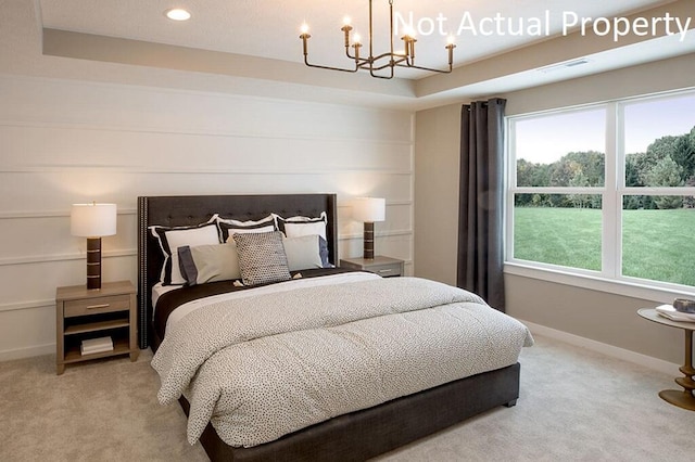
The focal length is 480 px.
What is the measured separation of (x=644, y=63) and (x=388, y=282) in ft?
8.44

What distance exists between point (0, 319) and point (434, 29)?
4.00 meters

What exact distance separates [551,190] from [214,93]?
3.28m

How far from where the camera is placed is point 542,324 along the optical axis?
14.9ft

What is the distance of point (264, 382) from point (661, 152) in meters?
3.49

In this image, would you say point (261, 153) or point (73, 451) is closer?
point (73, 451)

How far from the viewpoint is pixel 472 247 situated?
5.00 meters

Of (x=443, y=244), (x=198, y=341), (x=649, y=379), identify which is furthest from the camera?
(x=443, y=244)

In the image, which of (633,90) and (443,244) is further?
(443,244)

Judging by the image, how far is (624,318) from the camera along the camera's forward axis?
388 cm

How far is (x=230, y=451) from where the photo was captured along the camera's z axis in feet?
6.75

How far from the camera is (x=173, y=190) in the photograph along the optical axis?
172 inches

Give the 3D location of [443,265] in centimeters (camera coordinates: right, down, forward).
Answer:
(110, 39, 551)

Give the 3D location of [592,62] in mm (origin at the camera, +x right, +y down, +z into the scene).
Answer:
(1831, -1262, 3600)

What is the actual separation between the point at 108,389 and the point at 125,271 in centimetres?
122

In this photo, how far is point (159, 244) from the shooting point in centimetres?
410

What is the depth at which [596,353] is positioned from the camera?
401cm

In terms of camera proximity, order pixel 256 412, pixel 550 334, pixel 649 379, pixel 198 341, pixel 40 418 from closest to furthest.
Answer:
pixel 256 412 → pixel 198 341 → pixel 40 418 → pixel 649 379 → pixel 550 334

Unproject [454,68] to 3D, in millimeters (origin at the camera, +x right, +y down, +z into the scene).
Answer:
(982, -1491, 4422)

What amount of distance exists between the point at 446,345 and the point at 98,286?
110 inches

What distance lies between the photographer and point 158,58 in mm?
3611

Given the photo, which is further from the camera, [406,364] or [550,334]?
[550,334]

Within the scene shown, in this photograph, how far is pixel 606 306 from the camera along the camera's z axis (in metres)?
4.01
